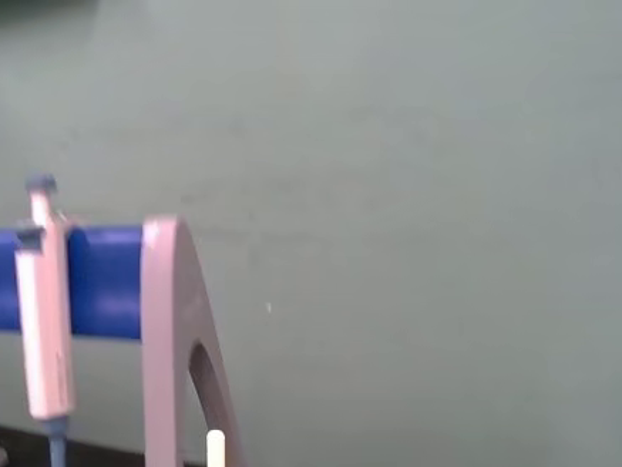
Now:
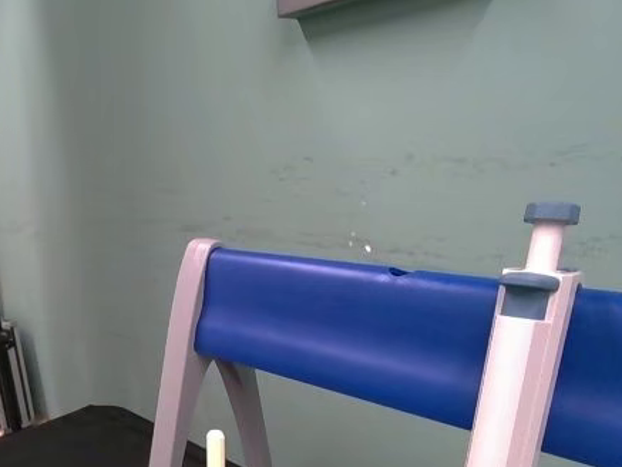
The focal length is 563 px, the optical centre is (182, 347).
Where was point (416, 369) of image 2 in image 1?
[5, 300]
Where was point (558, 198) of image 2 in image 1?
[178, 158]
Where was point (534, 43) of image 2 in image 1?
[134, 38]
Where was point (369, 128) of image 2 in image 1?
[36, 111]
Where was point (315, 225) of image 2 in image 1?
[14, 200]
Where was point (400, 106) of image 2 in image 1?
[55, 90]
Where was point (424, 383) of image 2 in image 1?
[12, 308]
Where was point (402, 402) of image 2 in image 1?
[3, 325]
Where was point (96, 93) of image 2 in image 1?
out of view
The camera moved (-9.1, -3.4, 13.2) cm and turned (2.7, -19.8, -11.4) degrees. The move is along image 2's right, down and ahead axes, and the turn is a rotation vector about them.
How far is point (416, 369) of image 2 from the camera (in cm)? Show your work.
Match in image 1: (5, 300)
Lens distortion: small
Without the rotation = (5, 300) rotated by (-2.7, 19.8, 11.4) degrees = (214, 315)
Disparity in x = 214 − 416 = -202 px
Pixels from centre = 214 − 182 = 32 px
Depth = (focal length × move right − pixels from centre × move ahead) / disparity = (563 × (-9.1) − 32 × 13.2) / (-202) = (-5123.3 − 422.4) / (-202) = -5545.7 / (-202) = 27.5 cm
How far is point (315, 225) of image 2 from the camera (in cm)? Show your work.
Match in image 1: (14, 200)
Lens distortion: small
Without the rotation = (14, 200) rotated by (-2.7, 19.8, 11.4) degrees = (241, 222)
Disparity in x = 241 − 315 = -74 px
Pixels from centre = 241 − 182 = 59 px
Depth = (focal length × move right − pixels from centre × move ahead) / disparity = (563 × (-9.1) − 59 × 13.2) / (-74) = (-5123.3 − 778.8) / (-74) = -5902.1 / (-74) = 79.8 cm
